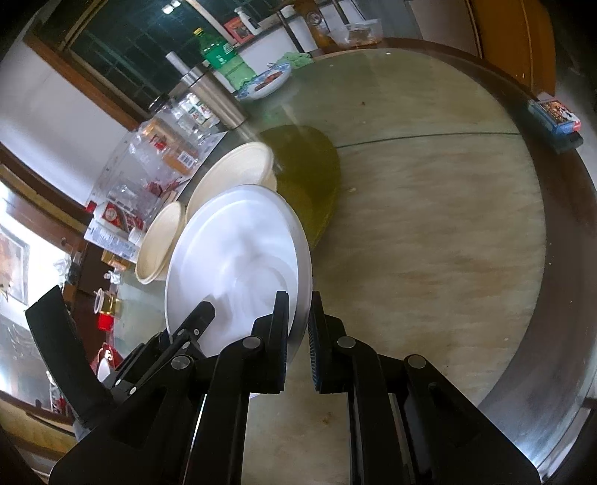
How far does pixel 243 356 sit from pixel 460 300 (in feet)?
0.574

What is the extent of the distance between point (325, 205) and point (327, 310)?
0.364 ft

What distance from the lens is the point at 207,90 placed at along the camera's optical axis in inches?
15.74

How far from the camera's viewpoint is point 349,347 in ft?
0.245

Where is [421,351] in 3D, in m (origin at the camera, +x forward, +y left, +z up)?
(0.152, -0.102, -0.088)

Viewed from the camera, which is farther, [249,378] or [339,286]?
[339,286]

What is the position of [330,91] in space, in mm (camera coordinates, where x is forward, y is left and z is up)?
(385, -71, 306)

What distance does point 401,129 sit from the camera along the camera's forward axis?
0.258 meters

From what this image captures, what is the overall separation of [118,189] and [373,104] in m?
0.586

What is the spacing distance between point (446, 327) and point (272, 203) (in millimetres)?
166

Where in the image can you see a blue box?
(555, 116)

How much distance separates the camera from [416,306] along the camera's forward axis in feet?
0.561

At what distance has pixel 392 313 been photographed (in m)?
0.179

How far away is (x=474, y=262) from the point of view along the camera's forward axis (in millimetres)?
155

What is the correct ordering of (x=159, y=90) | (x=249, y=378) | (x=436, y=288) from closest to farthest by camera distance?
1. (x=249, y=378)
2. (x=436, y=288)
3. (x=159, y=90)

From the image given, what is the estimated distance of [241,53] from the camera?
1088 mm

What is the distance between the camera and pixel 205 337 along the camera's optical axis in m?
0.177

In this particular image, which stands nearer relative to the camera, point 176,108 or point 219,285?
point 219,285
